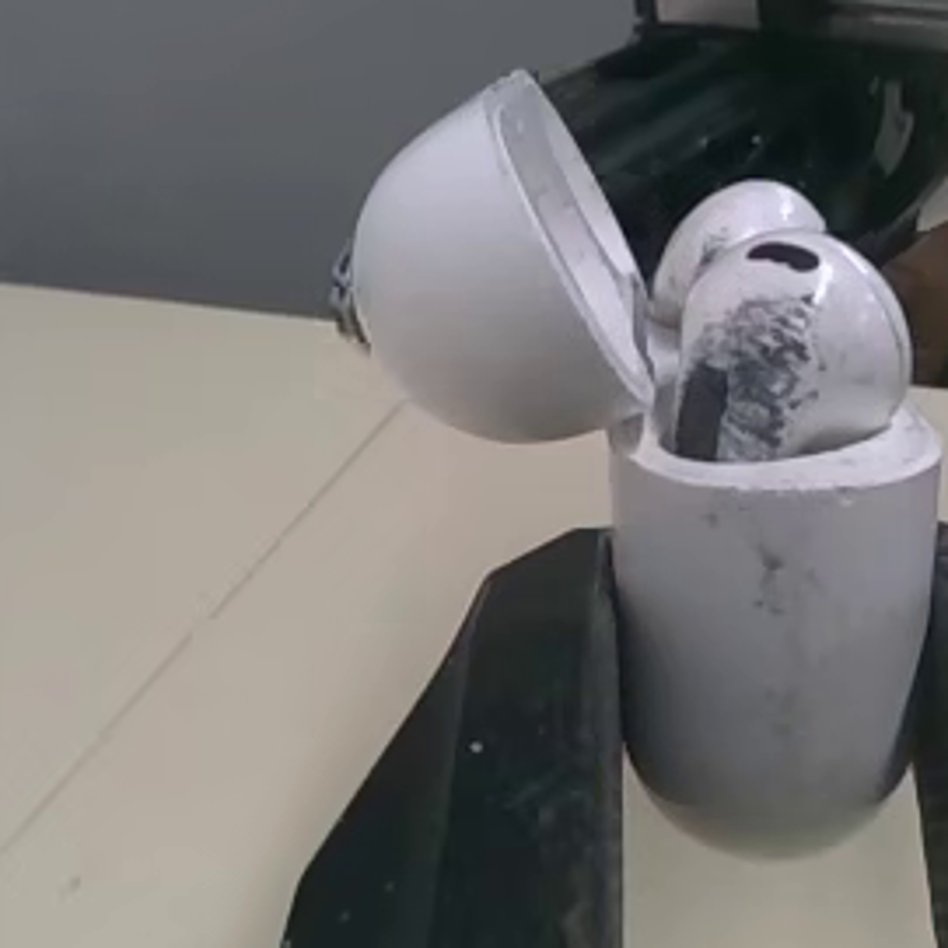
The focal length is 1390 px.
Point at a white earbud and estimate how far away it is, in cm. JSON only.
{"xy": [795, 330], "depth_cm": 8.0}
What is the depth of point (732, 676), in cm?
8.0
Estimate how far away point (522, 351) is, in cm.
8.9
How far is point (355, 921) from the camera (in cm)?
6.2
